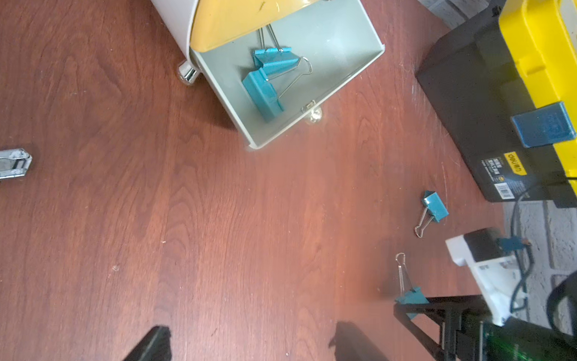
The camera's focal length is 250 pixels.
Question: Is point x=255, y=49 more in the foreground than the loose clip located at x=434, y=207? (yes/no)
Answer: Yes.

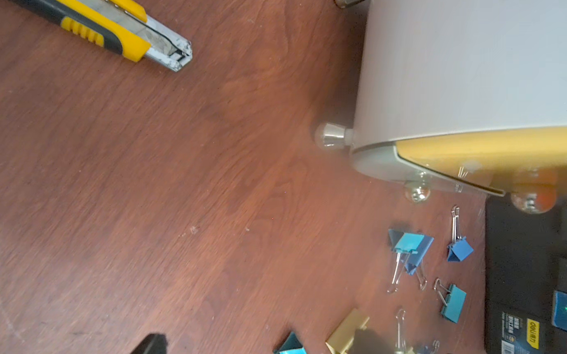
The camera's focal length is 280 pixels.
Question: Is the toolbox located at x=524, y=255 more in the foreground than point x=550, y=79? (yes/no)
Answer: No.

